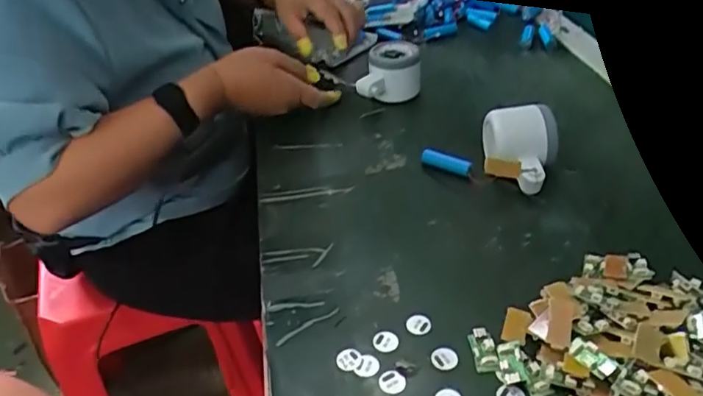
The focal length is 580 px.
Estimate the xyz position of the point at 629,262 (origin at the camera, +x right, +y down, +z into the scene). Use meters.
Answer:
(0.215, 0.050, 0.446)

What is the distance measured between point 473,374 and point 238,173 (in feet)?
1.823

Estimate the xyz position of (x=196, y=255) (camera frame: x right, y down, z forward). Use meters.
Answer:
(-0.216, 0.080, 0.802)

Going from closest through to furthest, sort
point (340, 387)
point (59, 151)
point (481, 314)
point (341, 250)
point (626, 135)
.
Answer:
point (340, 387)
point (481, 314)
point (341, 250)
point (59, 151)
point (626, 135)

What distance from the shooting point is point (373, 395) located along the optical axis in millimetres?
361

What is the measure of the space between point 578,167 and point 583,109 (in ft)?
0.591

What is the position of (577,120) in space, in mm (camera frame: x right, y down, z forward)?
(281, -96, 716)

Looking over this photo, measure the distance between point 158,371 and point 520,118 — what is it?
3.389 feet

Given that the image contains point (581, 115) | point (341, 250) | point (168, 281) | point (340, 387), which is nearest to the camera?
point (340, 387)

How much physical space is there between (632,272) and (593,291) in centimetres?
5.2

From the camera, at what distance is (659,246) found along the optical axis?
470 mm

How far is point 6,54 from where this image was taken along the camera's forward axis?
48.9 cm

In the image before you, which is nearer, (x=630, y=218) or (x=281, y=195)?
(x=630, y=218)

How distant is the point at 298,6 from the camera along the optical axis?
1.087 m

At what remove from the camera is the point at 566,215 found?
20.44 inches

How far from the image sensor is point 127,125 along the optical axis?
58.7 centimetres

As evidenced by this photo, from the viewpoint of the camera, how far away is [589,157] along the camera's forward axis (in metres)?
0.618

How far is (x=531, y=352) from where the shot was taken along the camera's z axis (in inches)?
15.26

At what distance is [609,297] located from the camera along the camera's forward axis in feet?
1.320

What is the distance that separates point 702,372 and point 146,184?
575 mm

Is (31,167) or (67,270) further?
(67,270)

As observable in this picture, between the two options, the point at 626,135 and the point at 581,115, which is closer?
the point at 626,135

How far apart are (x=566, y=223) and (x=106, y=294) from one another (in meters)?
0.643
